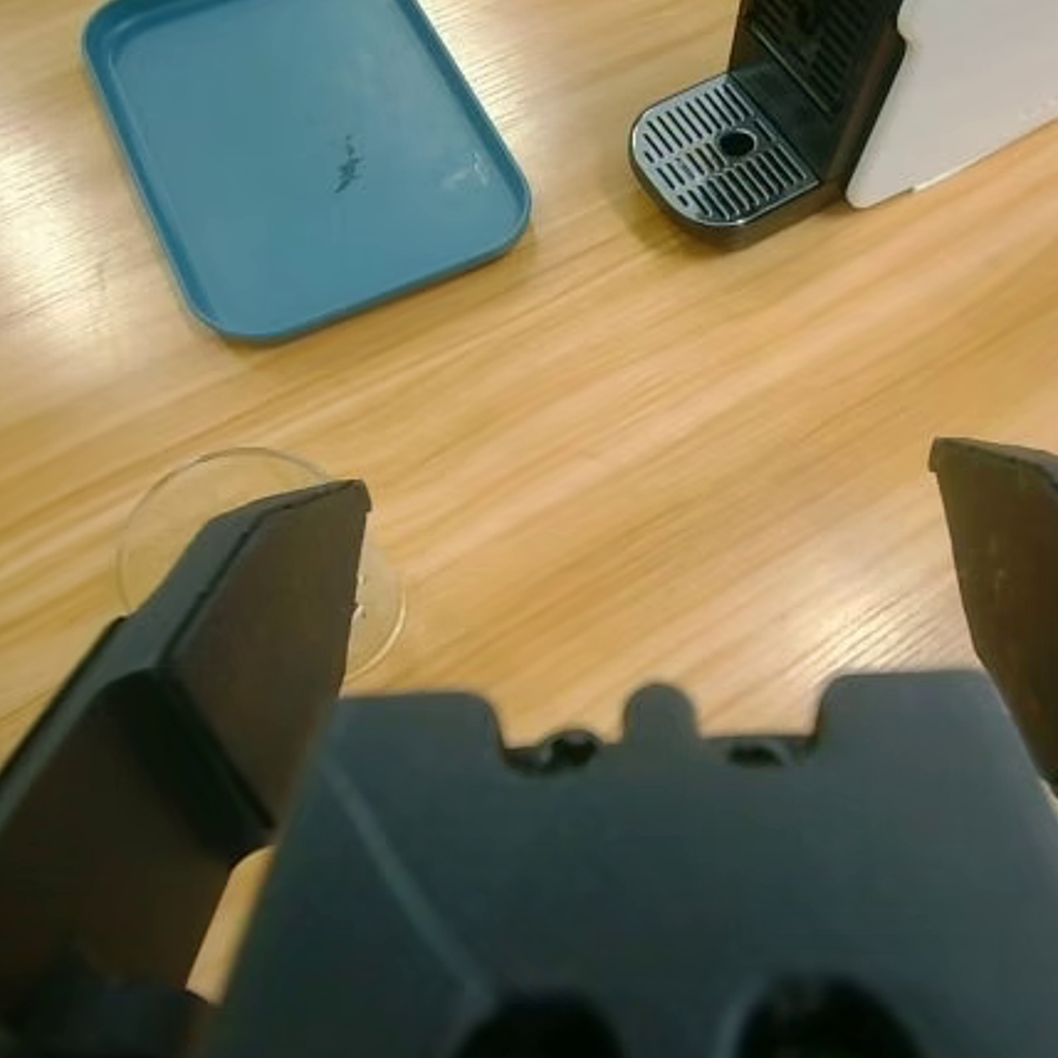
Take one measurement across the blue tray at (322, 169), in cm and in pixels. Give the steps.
True size ≈ 17.3 cm
Edge pixels: (142, 193), (456, 67)
Apparent size = √((456 - 142)² + (193 - 67)²) = 338 px
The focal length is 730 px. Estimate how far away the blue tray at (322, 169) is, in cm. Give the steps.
Depth = focal length × true size / apparent size = 730 × 17.3 / 338 = 37.4 cm
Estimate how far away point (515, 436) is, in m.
0.342
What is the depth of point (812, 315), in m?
0.375
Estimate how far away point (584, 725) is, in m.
0.305
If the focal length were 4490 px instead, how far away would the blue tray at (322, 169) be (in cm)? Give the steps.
Depth = focal length × true size / apparent size = 4490 × 17.3 / 338 = 229.8 cm
